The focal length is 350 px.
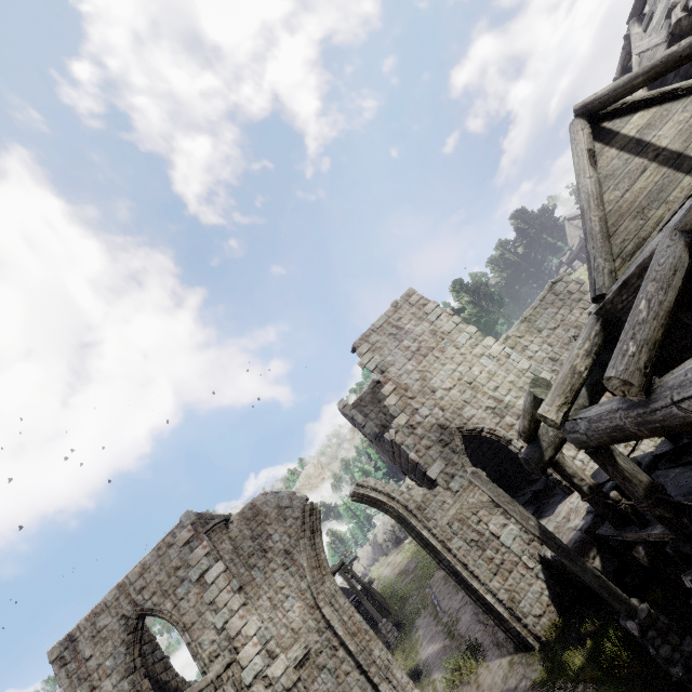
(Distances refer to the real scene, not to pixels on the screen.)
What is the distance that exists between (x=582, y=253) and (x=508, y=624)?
47988 mm

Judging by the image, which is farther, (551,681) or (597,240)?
(551,681)

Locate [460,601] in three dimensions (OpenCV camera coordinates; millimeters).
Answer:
(5373, 12044, 16297)

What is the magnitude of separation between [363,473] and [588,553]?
67396 mm

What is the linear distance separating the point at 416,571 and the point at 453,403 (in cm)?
2077

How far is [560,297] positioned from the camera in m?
16.2

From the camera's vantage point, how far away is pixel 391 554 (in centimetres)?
4828

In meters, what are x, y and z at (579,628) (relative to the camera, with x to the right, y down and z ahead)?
(6.18, 7.50, 9.17)

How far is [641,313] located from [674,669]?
6.44 metres

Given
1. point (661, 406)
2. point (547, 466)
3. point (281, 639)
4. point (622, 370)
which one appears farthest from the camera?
point (281, 639)

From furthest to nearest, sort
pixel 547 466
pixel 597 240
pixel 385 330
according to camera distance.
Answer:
1. pixel 385 330
2. pixel 547 466
3. pixel 597 240

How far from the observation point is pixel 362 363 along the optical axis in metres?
14.9

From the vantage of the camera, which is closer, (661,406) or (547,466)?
(661,406)

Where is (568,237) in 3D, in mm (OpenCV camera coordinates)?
(30343, -14839, 47250)

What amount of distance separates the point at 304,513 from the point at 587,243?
11.7 metres

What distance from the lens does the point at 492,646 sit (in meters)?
11.7

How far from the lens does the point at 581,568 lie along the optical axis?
22.2ft

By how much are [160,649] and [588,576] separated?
1686 cm

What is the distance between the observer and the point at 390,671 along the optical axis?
33.5 ft

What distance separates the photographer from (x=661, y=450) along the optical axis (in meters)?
8.27

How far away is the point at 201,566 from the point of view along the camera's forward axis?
11.8 meters

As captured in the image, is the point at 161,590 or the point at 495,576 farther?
the point at 161,590

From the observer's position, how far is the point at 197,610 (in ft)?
37.1
